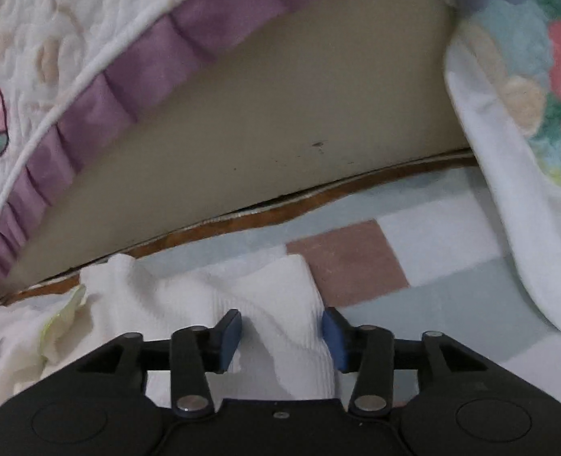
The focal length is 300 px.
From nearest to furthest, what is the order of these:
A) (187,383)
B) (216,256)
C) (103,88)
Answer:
(187,383), (103,88), (216,256)

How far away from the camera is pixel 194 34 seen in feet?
0.378

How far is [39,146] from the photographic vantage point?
0.146 meters

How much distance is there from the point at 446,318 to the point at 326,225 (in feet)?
0.348

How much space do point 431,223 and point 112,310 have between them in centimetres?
23.2

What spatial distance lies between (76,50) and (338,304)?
0.695 ft

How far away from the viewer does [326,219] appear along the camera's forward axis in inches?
8.46

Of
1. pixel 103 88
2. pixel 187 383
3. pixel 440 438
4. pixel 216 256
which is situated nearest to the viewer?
pixel 440 438

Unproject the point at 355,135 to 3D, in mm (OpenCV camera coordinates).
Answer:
(46, -58, 177)

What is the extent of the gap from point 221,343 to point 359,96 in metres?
0.146

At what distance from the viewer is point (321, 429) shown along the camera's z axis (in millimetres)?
47

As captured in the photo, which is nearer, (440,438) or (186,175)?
(440,438)

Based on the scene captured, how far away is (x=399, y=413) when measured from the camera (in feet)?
0.166

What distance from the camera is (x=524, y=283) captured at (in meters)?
0.118

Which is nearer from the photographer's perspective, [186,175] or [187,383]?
[187,383]

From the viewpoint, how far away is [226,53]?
129mm

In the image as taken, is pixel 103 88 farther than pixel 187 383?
Yes

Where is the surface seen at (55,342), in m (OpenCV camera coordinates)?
(-0.179, 0.088, 0.174)

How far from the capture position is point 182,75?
12.9 cm

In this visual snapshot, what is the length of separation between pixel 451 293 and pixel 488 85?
0.125 m

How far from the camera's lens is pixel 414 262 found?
0.173 metres

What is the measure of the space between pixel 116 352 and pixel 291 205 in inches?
6.68

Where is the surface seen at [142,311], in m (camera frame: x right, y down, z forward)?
(-0.089, 0.053, 0.173)
